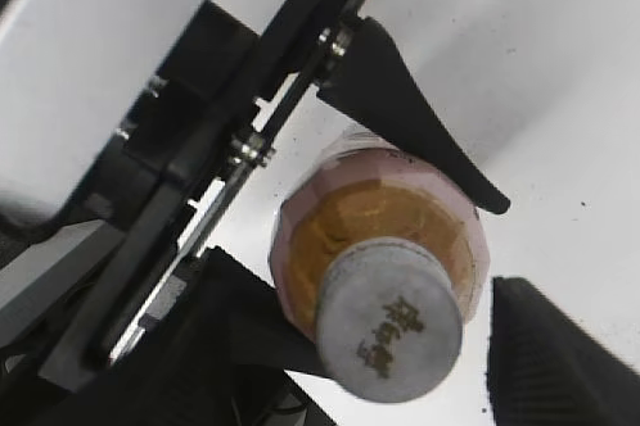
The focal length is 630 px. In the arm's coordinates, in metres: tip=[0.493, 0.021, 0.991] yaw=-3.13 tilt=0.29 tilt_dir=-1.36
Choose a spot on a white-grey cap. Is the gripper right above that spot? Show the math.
White-grey cap: pixel (388, 320)
Where the gripper would land: (362, 321)
Error right in the picture ≈ 0.005 m
Error up in the picture ≈ 0.000 m
Picture right, in the arm's axes = (cos(yaw), sin(yaw)) = (cos(-3.13), sin(-3.13)) = (-1.000, -0.012)
Picture up, in the arm's axes = (-sin(yaw), cos(yaw)) = (0.012, -1.000)
Move = error right × picture right + error up × picture up = 0.005 × (-1.000, -0.012) + 0.000 × (0.012, -1.000) = (-0.005, 0.000) m
Target = tip + move = (0.493, 0.021) + (-0.005, 0.000) = (0.488, 0.021) m
Distance to move = √((-0.005)² + 0.000²) = 0.005 m
Lined up (within 0.02 m)? 0.005 < 0.02, so yes
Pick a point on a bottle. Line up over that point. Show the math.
Bottle: pixel (381, 249)
Where the gripper would land: (362, 321)
Error right in the picture ≈ 0.003 m
Error up in the picture ≈ 0.012 m
Picture right, in the arm's axes = (cos(yaw), sin(yaw)) = (cos(-3.13), sin(-3.13)) = (-1.000, -0.012)
Picture up, in the arm's axes = (-sin(yaw), cos(yaw)) = (0.012, -1.000)
Move = error right × picture right + error up × picture up = 0.003 × (-1.000, -0.012) + 0.012 × (0.012, -1.000) = (-0.003, -0.012) m
Target = tip + move = (0.493, 0.021) + (-0.003, -0.012) = (0.490, 0.009) m
Distance to move = √((-0.003)² + (-0.012)²) = 0.012 m
Lined up already (within 0.02 m)? 0.012 < 0.02, so yes
